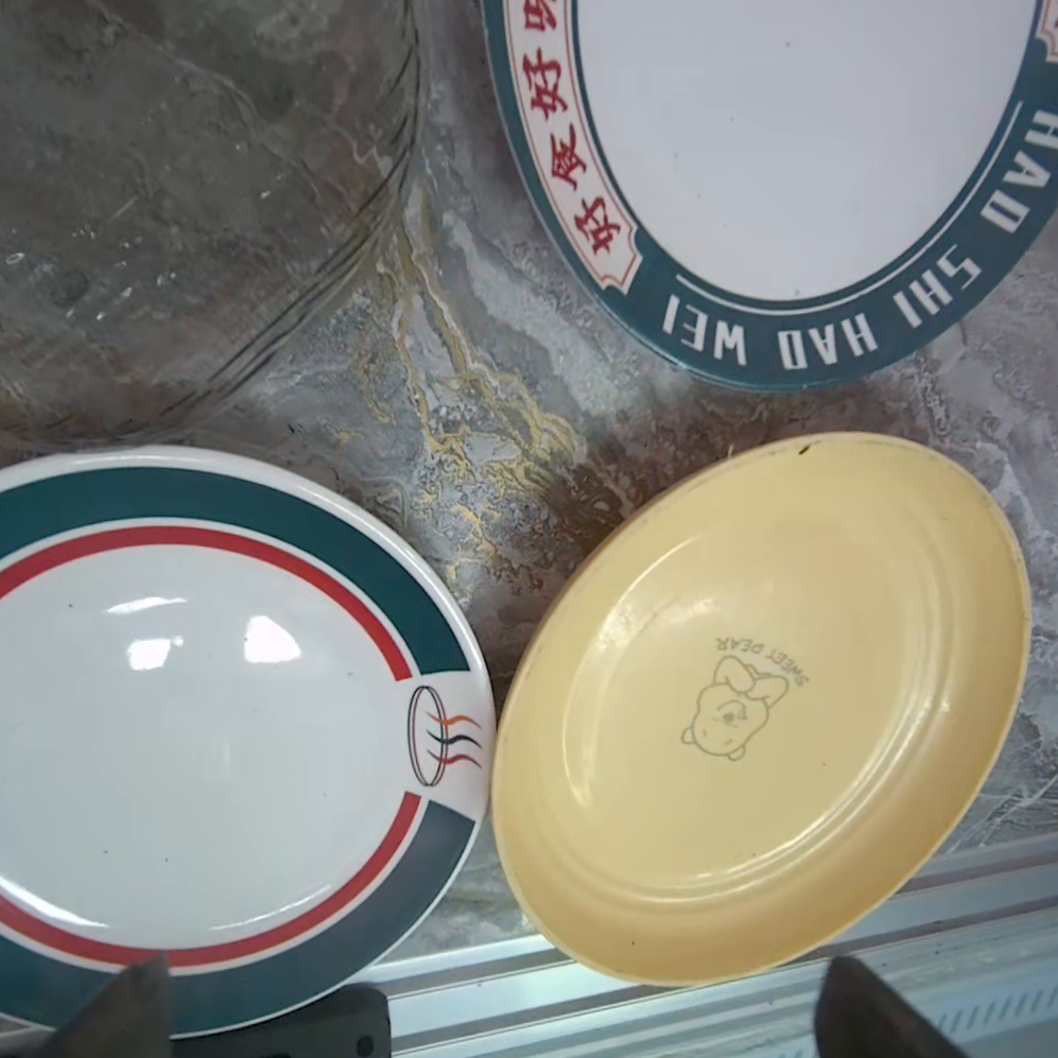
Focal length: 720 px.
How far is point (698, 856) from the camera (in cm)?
28.8
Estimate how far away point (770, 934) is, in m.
0.289
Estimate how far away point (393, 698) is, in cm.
22.3
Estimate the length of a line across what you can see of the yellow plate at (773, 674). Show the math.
True size: about 19.8 cm
Edge pixels: (540, 927), (981, 486)
Size in the image = sqrt((981 - 540)^2 + (927 - 486)^2) = 624 px
